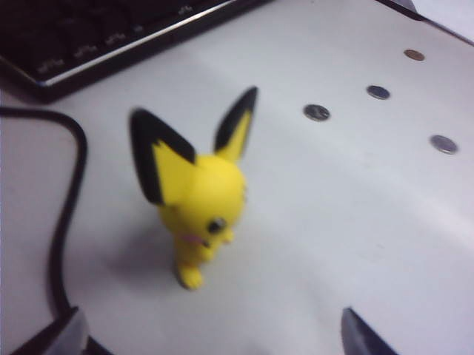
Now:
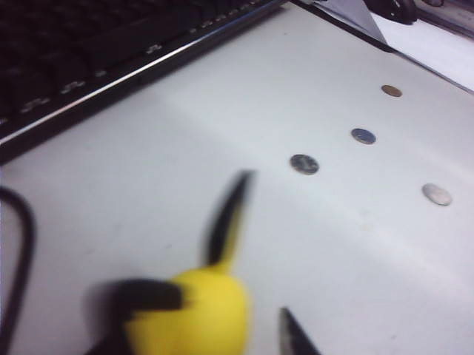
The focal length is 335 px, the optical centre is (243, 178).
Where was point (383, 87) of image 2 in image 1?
[406, 51]
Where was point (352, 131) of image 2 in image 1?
[368, 87]
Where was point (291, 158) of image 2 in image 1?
[304, 107]
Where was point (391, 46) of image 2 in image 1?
[421, 15]
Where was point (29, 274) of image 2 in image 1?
[82, 174]
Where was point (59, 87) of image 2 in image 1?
[104, 37]
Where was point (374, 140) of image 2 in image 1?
[388, 96]
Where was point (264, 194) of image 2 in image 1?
[276, 134]
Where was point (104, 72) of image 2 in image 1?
[141, 28]
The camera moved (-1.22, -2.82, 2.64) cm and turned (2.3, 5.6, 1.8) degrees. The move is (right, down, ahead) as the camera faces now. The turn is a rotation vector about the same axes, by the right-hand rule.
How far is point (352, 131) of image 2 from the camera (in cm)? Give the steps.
Same point in image 1: (368, 87)
Lens distortion: small
Without the rotation = (368, 87) rotated by (-2.3, -5.6, -1.8) degrees = (328, 101)
Disparity in y = 101 - 131 = -30 px
Pixels from centre = 101 - 178 = -77 px
Depth = (focal length * move down - pixels from centre * move ahead) / disparity = (335 * (-2.82) - (-77) * 2.64) / (-30) = (-944.7 - (-203.28)) / (-30) = -741.42 / (-30) = 24.7 cm
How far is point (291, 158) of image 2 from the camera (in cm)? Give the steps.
Same point in image 1: (304, 107)
Lens distortion: small
Without the rotation = (304, 107) rotated by (-2.3, -5.6, -1.8) degrees = (268, 120)
Disparity in y = 120 - 158 = -38 px
Pixels from centre = 120 - 178 = -58 px
Depth = (focal length * move down - pixels from centre * move ahead) / disparity = (335 * (-2.82) - (-58) * 2.64) / (-38) = (-944.7 - (-153.12)) / (-38) = -791.58 / (-38) = 20.8 cm
